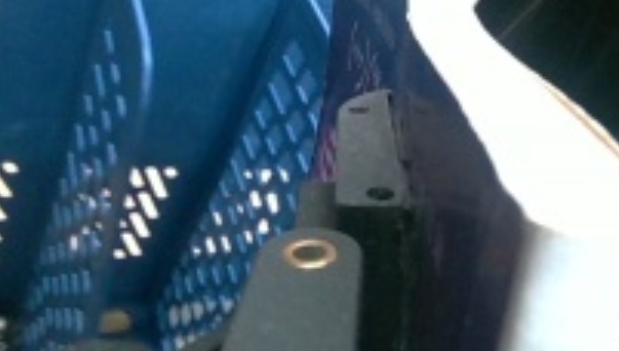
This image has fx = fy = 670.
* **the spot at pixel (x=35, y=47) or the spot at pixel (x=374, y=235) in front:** the spot at pixel (x=374, y=235)
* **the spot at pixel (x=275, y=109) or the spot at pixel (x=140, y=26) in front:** the spot at pixel (x=140, y=26)
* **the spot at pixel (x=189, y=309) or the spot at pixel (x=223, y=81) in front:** the spot at pixel (x=223, y=81)
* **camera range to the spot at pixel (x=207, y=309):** 38 centimetres
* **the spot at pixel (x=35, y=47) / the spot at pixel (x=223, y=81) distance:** 9 centimetres
